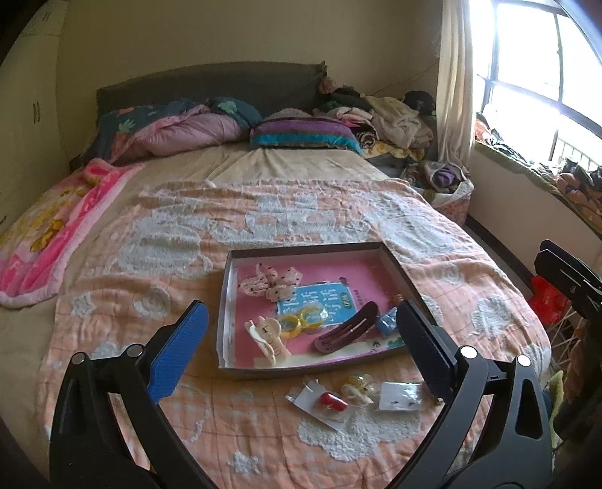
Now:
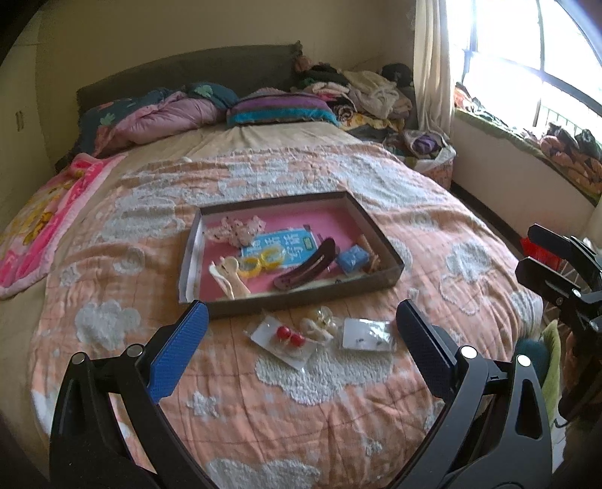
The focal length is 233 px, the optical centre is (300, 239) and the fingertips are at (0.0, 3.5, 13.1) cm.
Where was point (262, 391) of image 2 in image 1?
[304, 451]
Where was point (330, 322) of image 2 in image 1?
[370, 387]
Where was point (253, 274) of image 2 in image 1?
[293, 334]
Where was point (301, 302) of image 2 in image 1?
[342, 366]
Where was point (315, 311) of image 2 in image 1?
[355, 376]
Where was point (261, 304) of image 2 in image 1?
[305, 371]
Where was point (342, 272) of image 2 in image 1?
[380, 334]
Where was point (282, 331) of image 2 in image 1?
[326, 398]
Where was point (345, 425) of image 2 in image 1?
[377, 476]
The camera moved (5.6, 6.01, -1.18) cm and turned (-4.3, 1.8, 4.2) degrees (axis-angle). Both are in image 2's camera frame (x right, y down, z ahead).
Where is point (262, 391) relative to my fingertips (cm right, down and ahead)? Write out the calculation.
Same point in image 1: (304, 451)
Lens distortion: too large to triangulate
Depth ≈ 20.8 cm
Right of the camera ≈ -4.1 cm
Down from the camera ≈ 16.3 cm
Offset = (right, down, depth) - fingertips = (-4.1, 16.3, 20.8) - (0.0, 3.5, 13.1) = (-4.1, 12.8, 7.7) cm
Between the fingers? no
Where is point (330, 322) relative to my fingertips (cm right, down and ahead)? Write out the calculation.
Same point in image 1: (370, 387)
Lens distortion: too large to triangulate
Depth ≈ 25.8 cm
Right of the camera ≈ 3.5 cm
Down from the camera ≈ 9.7 cm
Offset = (right, down, depth) - fingertips = (3.5, 9.7, 25.8) - (0.0, 3.5, 13.1) = (3.5, 6.2, 12.7) cm
Between the fingers? no
